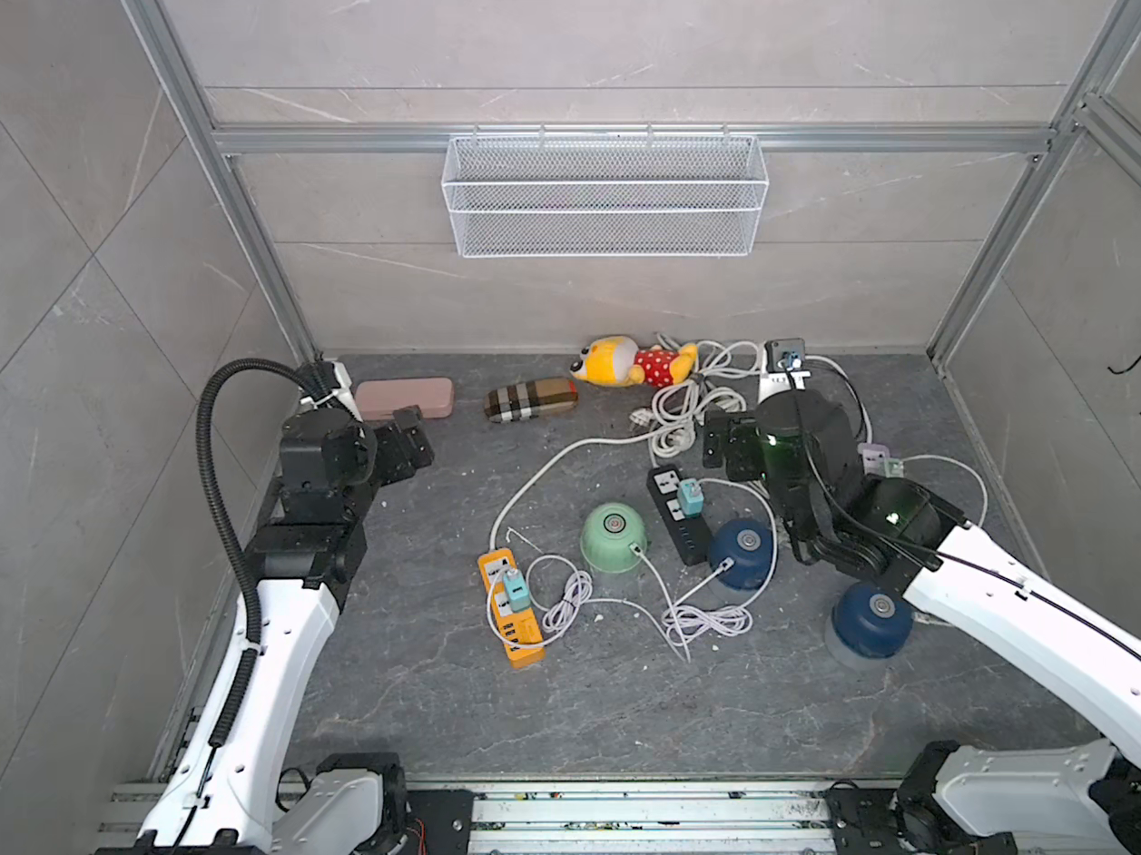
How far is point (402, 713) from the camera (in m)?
0.834
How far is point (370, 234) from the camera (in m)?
1.082
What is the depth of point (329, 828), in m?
0.541
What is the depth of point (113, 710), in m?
0.776
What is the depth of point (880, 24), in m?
0.827
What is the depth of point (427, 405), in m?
1.128
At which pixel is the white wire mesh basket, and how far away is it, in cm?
(535, 205), 90.1 cm
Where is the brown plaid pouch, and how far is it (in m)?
(522, 402), 1.123 m
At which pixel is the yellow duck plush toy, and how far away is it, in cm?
(615, 358), 111.5 cm
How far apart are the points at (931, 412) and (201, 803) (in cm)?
114.0
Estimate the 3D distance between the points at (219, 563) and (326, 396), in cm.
53.8
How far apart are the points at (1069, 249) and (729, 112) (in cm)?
52.6
